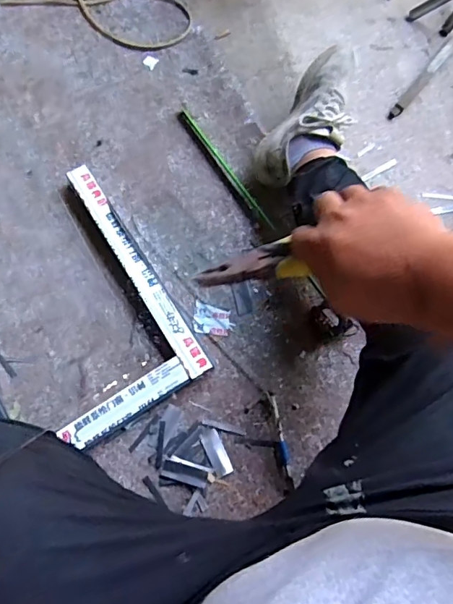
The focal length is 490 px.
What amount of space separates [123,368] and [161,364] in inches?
2.79

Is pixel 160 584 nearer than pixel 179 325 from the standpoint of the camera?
Yes

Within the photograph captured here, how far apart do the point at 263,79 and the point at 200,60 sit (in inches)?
6.21

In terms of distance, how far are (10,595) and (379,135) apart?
99.3 cm

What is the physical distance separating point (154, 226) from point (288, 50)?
50.1 cm

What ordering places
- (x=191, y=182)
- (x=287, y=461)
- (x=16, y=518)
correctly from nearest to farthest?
(x=16, y=518)
(x=287, y=461)
(x=191, y=182)

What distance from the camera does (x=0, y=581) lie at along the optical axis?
13.43 inches

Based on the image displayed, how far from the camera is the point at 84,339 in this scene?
2.891 ft

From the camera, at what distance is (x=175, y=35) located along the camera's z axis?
1.132 metres

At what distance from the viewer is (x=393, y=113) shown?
3.386 ft

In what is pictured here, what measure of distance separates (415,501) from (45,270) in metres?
0.741

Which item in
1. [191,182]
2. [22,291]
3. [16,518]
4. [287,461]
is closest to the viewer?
[16,518]

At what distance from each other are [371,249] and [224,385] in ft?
1.864

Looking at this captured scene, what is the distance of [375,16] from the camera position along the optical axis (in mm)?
1157

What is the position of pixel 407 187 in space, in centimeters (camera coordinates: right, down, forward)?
(37.0, -23.3, 100.4)

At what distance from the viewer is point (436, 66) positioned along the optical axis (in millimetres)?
1096

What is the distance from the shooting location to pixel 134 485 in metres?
0.831

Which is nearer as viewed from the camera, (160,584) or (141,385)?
(160,584)

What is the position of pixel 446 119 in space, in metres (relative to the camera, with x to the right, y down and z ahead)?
(0.478, -0.396, 1.070)

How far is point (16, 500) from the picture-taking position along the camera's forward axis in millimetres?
367

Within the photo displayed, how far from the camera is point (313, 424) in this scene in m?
0.866

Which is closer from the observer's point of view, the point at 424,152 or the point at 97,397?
the point at 97,397

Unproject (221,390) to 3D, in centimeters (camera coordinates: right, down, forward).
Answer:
(-0.9, 15.9, 88.4)
